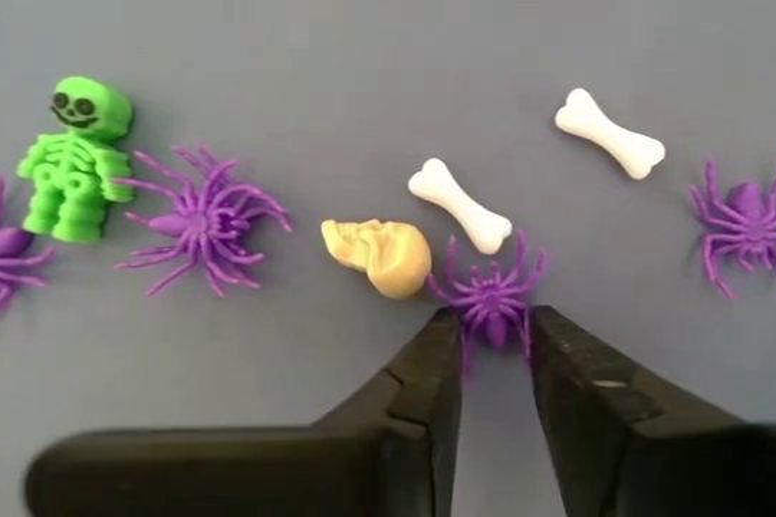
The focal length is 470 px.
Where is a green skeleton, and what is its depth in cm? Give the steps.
Position in the image: (71, 165)
Edges: (73, 76), (76, 241)
Apparent size = sqrt((76 - 73)^2 + (241 - 76)^2) = 165 px
Actual size: about 3.4 cm
Distance from the camera = focal length * actual size / apparent size = 470 * 3.4 / 165 = 9.7 cm
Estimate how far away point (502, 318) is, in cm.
10.6
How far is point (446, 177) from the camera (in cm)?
10.3
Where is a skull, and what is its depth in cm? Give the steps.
Position in the image: (91, 108)
Edges: (81, 135), (102, 85)
Apparent size = sqrt((102 - 81)^2 + (135 - 85)^2) = 54 px
Actual size: about 1.1 cm
Distance from the camera = focal length * actual size / apparent size = 470 * 1.1 / 54 = 9.6 cm
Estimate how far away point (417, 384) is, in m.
0.069
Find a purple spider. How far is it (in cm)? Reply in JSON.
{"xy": [749, 237], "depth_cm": 10.6}
